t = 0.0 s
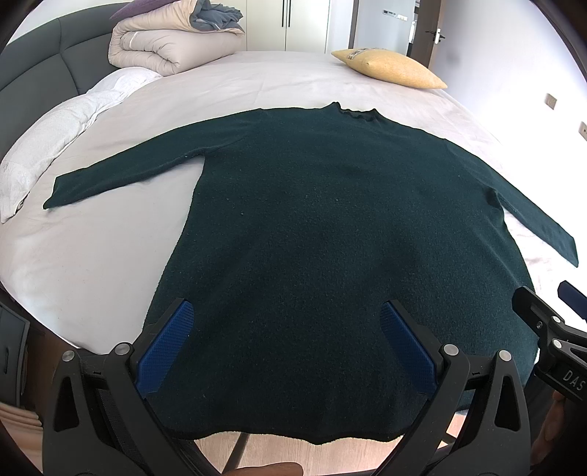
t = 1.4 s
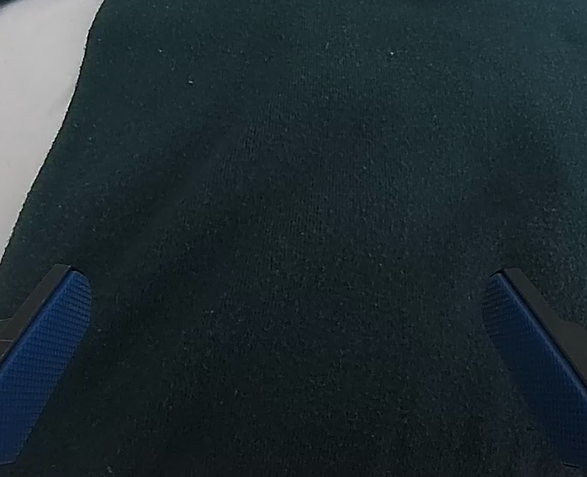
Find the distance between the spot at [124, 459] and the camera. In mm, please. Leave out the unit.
144
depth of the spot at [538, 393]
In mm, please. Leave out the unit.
89
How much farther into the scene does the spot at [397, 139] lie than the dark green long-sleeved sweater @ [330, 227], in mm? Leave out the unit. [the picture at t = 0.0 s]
111
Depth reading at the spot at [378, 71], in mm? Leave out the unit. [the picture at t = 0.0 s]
585
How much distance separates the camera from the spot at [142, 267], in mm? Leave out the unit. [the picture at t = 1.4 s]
174
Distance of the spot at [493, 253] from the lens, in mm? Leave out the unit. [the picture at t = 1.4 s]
181
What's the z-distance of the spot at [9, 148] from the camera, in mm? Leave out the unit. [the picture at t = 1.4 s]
202
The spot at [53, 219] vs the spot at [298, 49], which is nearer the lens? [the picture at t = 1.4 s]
spot at [53, 219]
